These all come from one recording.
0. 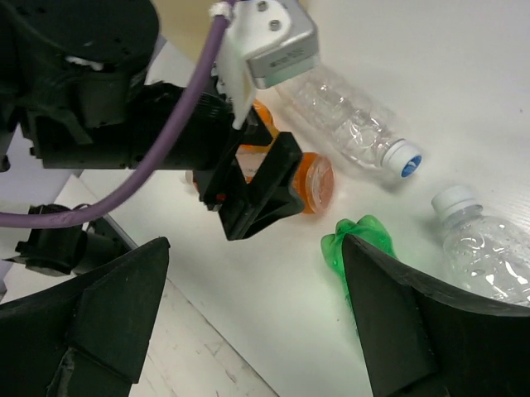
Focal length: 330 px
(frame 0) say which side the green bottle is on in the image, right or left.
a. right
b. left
a
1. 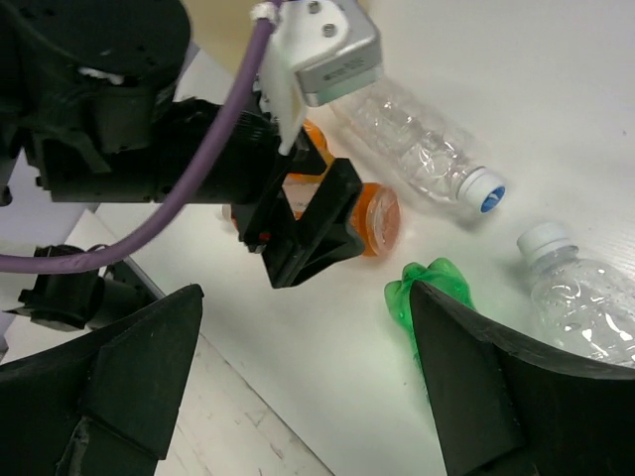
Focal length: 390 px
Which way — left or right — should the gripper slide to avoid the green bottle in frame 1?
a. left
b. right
a
